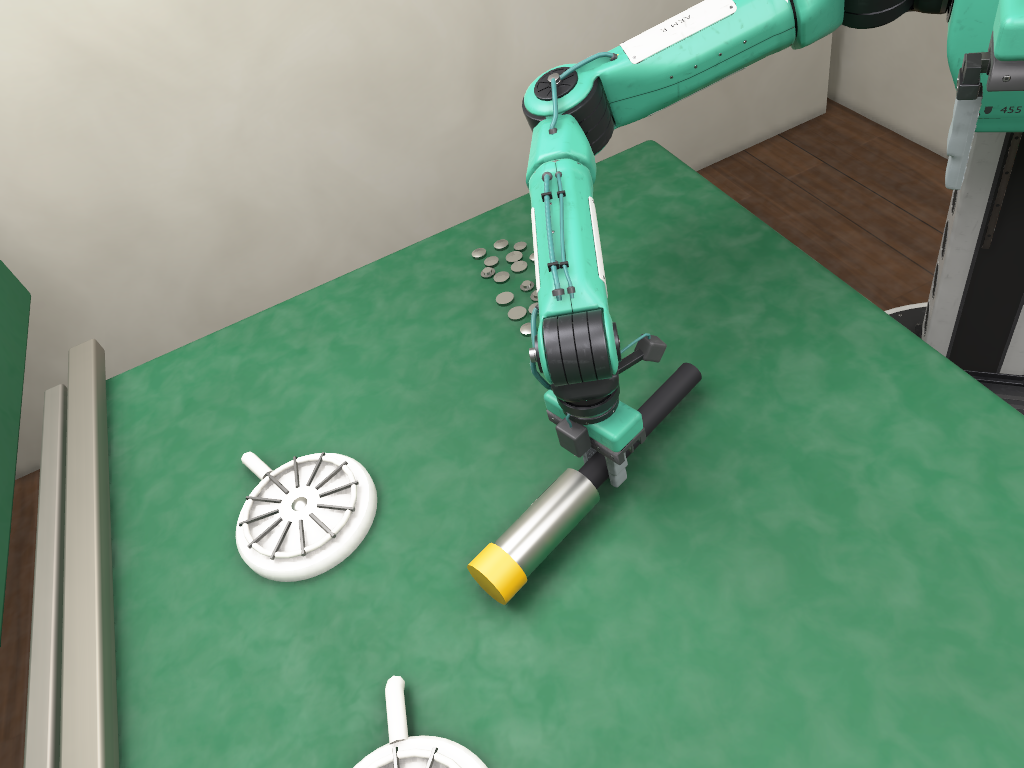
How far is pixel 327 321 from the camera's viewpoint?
4.213ft

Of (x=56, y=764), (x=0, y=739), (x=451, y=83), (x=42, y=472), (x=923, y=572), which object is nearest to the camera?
(x=923, y=572)

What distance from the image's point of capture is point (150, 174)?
192.9 centimetres

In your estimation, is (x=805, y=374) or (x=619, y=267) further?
(x=619, y=267)

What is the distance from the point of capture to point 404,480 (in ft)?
3.322

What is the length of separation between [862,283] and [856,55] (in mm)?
948

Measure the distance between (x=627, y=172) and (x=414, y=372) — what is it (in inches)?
22.29

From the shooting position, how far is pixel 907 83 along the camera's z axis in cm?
239.1

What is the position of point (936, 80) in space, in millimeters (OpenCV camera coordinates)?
(1274, -911, 2284)

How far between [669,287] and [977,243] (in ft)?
1.844

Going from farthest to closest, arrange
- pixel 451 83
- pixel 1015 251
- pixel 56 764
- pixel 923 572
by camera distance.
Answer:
1. pixel 451 83
2. pixel 1015 251
3. pixel 56 764
4. pixel 923 572

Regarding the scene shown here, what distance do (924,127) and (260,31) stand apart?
1994 millimetres

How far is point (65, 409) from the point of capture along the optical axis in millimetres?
1263

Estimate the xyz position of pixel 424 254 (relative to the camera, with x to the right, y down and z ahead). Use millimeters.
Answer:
(-156, -230, 1354)

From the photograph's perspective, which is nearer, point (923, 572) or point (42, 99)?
point (923, 572)

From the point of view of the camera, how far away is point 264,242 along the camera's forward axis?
2163 millimetres

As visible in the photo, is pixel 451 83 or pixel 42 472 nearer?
pixel 42 472

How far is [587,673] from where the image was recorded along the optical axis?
2.575 ft

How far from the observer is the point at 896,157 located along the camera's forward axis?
96.00 inches

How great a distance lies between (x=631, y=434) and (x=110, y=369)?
1.907m

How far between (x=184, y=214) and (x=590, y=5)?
4.090ft

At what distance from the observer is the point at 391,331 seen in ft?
4.032

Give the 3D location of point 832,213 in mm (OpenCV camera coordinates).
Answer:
(978, -520, 2322)
